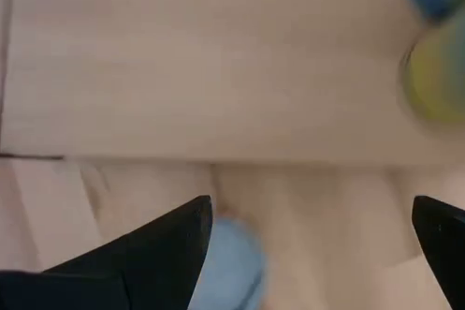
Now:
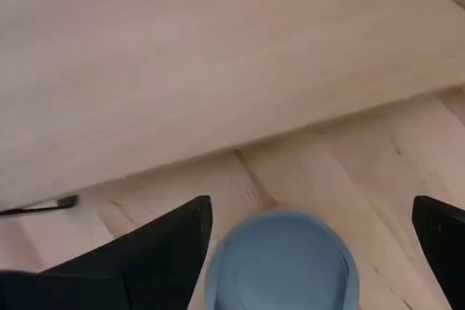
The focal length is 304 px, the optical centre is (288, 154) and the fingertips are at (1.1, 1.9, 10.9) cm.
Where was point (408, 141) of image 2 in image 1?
[346, 195]
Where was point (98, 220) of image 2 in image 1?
[79, 177]
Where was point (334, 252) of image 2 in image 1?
[255, 264]
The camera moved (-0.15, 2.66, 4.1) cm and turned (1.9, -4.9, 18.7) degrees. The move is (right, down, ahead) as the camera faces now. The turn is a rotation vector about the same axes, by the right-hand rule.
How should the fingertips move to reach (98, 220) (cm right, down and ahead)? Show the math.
Same point in image 1: (79, 177)
Lens distortion: small
Corrected for the turn = (79, 177) rotated by (-1.9, 4.9, -18.7) degrees = (132, 244)
Disparity in x = 132 - 98 = 34 px
Pixels from centre = 132 - 288 = -156 px
Depth = (focal length * move right - pixels from centre * move ahead) / disparity = (304 * (-0.15) - (-156) * 4.1) / 34 = (-45.6 - (-639.6)) / 34 = 594 / 34 = 17.5 cm
Right of the camera: about -11.1 cm
Down from the camera: about 3.8 cm
From the fingertips = (right, down, depth) - fingertips = (-11.1, 3.8, 17.5) - (1.1, 1.9, 10.9) = (-12.2, 1.9, 6.6) cm
Would closing now pinch that exact spot? no
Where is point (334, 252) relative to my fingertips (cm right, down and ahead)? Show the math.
Same point in image 1: (255, 264)
Lens distortion: small
Corrected for the turn = (255, 264) rotated by (-1.9, 4.9, -18.7) degrees = (319, 276)
Disparity in y = 276 - 252 = 24 px
Pixels from centre = 276 - 154 = 122 px
Depth = (focal length * move down - pixels from centre * move ahead) / disparity = (304 * 2.66 - 122 * 4.1) / 24 = (808.64 - 500.2) / 24 = 308.44 / 24 = 12.9 cm
Right of the camera = (x - centre x) * depth / focal length = (334 - 288) * 12.9 / 304 = 2.0 cm
Down from the camera = (y - centre y) * depth / focal length = (252 - 154) * 12.9 / 304 = 4.2 cm
From the fingertips = (right, down, depth) - fingertips = (2.0, 4.2, 12.9) - (1.1, 1.9, 10.9) = (0.9, 2.3, 2.0) cm
Would closing now pinch that exact spot? no
